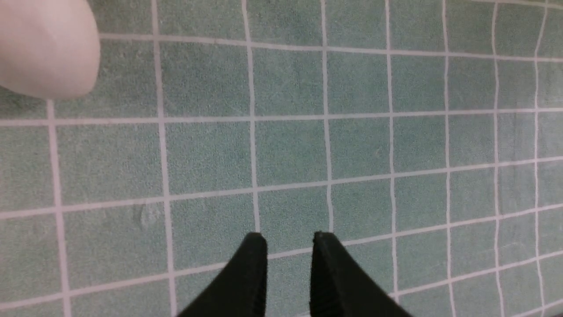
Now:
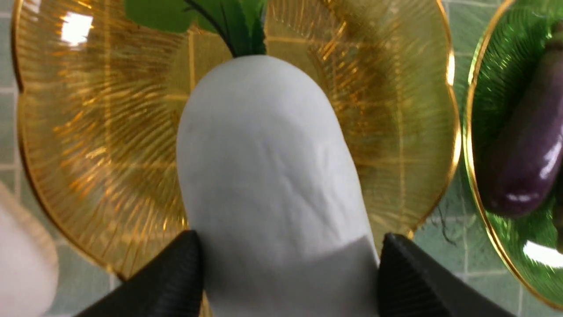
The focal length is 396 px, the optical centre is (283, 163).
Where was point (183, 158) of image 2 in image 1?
out of view
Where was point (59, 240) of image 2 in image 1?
out of view
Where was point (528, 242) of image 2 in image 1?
out of view
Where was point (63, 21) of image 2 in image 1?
out of view
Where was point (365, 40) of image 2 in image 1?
out of view
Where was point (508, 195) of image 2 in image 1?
out of view
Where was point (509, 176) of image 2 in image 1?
out of view
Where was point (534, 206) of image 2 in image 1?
out of view
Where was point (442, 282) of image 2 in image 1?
on the gripper
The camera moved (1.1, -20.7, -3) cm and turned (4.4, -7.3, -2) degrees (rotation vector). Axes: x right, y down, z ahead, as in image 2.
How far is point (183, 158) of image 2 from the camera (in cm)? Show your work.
In image 1: out of view, so can't triangulate
Depth by eye ≈ 11.3 cm
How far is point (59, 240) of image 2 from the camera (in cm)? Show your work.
In image 1: out of view, so can't triangulate
Depth by eye ≈ 21.5 cm
